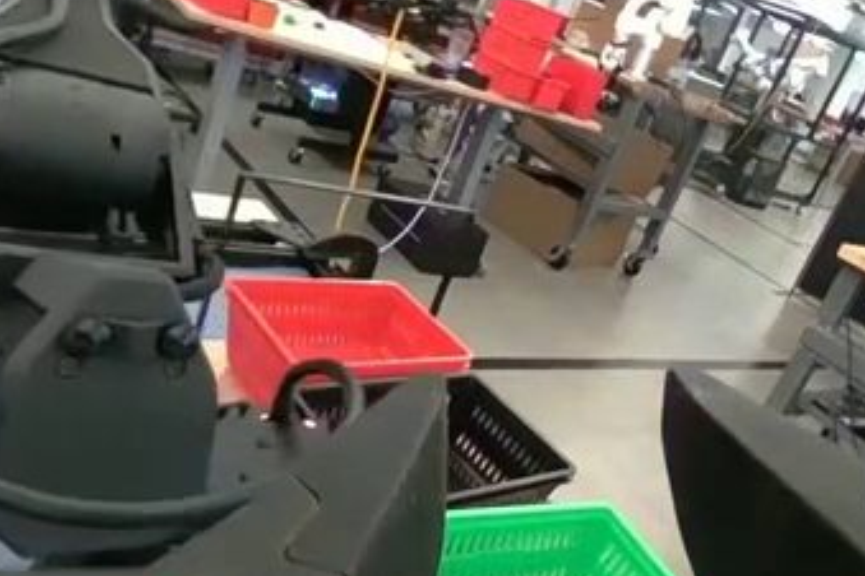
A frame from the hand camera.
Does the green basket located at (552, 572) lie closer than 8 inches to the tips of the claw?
no
